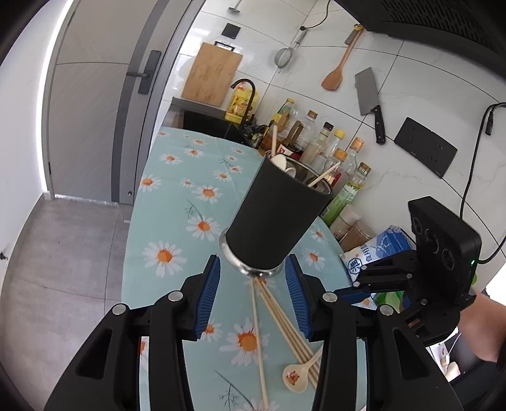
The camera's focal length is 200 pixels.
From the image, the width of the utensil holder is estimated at 10 cm.
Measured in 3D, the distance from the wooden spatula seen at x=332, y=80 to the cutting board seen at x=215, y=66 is 68 cm.
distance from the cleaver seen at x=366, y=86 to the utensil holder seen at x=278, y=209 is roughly 57 cm
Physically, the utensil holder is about 20 cm in length.
